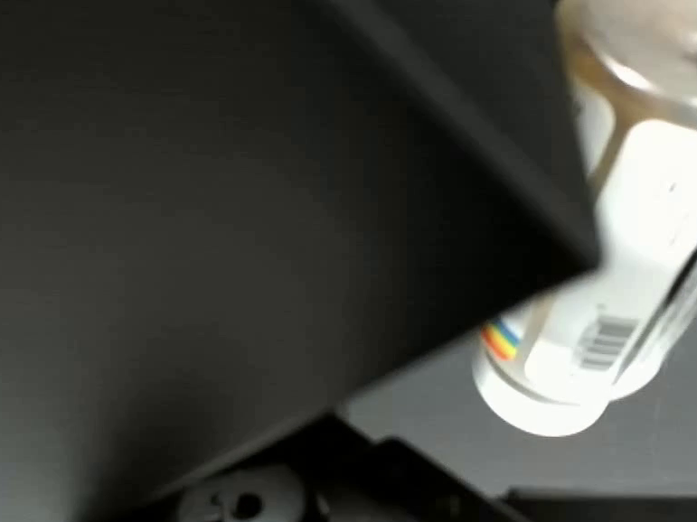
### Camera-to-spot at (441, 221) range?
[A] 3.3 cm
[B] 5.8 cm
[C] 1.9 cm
[B]

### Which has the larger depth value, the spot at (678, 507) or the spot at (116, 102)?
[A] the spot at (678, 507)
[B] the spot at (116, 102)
[A]

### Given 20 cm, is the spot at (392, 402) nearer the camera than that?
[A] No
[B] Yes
[A]

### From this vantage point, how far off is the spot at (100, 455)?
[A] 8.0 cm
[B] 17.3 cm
[A]

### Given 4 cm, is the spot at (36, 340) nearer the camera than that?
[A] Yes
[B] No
[B]

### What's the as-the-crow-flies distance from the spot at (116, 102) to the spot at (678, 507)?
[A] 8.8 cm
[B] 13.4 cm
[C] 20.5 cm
[A]

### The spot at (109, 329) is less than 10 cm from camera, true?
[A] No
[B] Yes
[B]

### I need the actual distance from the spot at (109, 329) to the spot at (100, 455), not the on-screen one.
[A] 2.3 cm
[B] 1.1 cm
[A]

